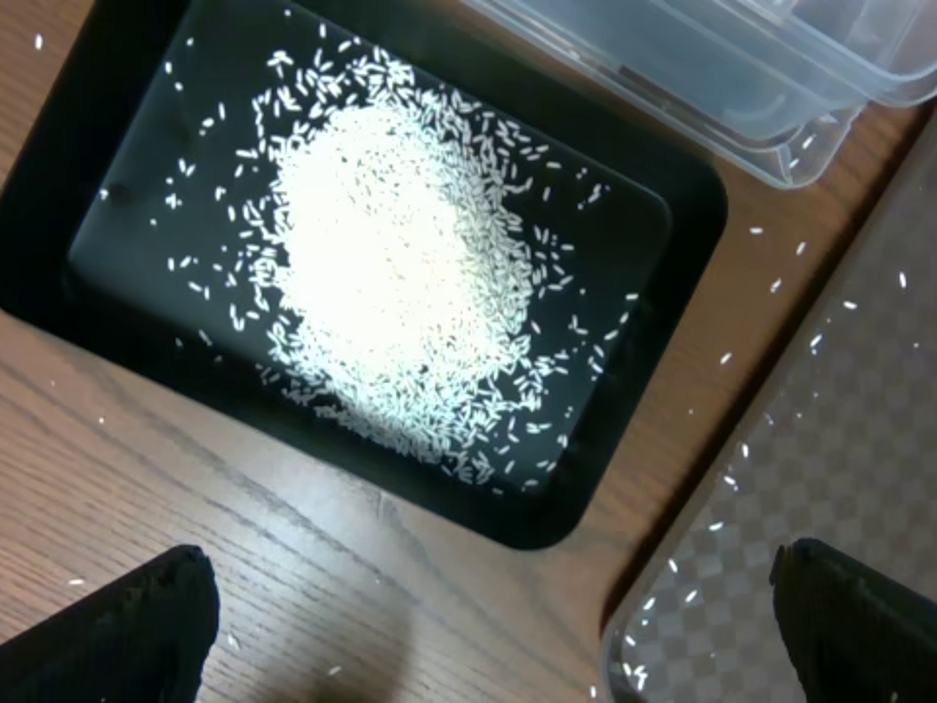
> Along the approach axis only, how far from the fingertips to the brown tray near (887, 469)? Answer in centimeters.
19.2 cm
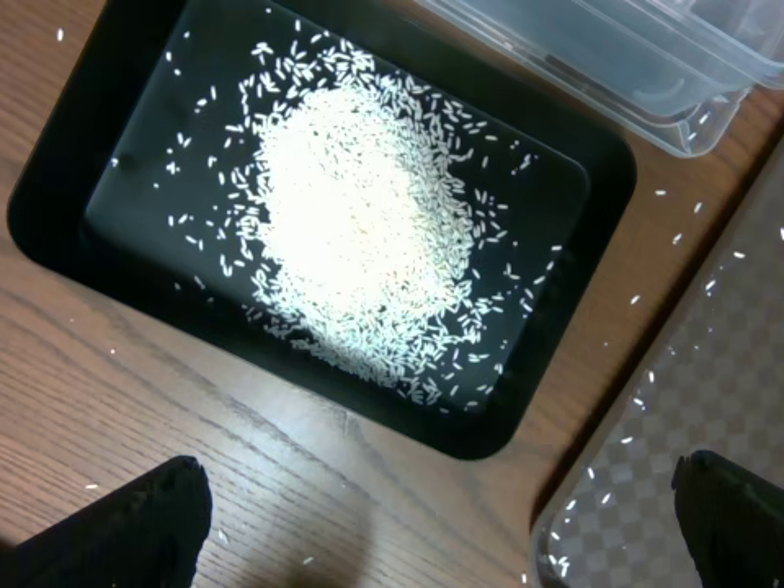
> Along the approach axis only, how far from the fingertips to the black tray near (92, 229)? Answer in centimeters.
20.4 cm
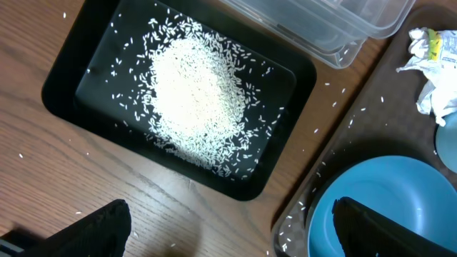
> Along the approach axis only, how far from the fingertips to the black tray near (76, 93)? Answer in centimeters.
20.6 cm
